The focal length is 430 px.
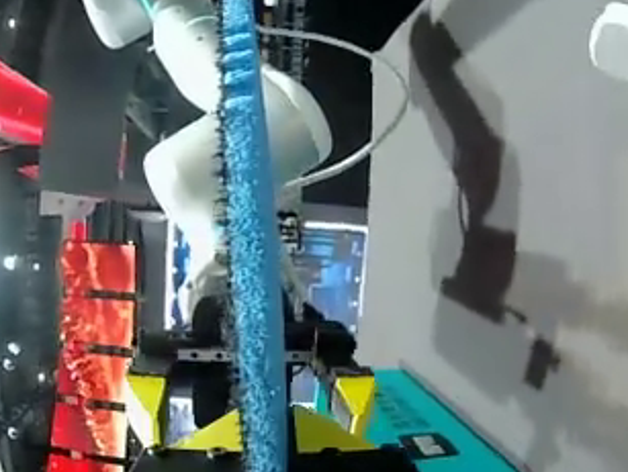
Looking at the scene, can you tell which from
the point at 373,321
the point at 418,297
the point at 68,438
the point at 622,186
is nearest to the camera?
the point at 622,186

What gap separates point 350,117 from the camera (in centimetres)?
235.2

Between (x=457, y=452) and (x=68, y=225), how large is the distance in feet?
22.352

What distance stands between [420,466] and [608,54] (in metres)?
0.376

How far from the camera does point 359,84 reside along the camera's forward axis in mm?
2375

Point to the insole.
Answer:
(246, 231)

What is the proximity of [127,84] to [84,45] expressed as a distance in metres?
0.430

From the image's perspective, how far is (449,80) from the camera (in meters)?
0.567

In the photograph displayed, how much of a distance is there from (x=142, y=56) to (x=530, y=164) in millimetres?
2506

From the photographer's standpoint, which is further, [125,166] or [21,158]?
[21,158]

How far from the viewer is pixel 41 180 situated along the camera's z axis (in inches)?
80.57

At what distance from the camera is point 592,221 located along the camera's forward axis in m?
0.304

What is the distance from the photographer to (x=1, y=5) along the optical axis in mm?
3724

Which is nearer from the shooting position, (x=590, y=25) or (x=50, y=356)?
(x=590, y=25)

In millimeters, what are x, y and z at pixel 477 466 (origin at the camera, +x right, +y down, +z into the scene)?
(163, 224, 359)

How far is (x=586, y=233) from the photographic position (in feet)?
1.018

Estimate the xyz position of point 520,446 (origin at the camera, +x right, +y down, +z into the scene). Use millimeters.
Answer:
(206, 204, 354)

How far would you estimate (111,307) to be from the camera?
608.1 cm
